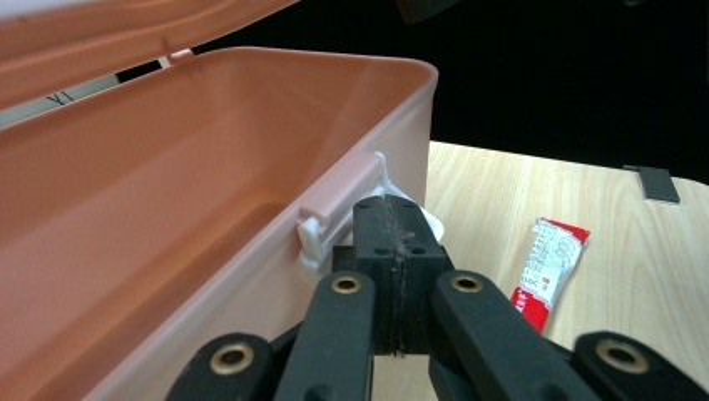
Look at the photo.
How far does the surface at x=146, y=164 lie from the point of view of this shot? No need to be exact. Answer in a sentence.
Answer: From the viewpoint of this photo, the surface at x=146, y=164 is 22cm away.
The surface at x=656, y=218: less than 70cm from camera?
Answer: yep
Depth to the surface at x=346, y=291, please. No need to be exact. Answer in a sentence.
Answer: The camera sees the surface at x=346, y=291 at a depth of 7cm.
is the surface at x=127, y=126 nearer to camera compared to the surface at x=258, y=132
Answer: yep
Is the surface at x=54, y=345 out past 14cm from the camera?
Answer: yep
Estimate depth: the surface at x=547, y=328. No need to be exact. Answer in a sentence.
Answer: The depth of the surface at x=547, y=328 is 20cm.
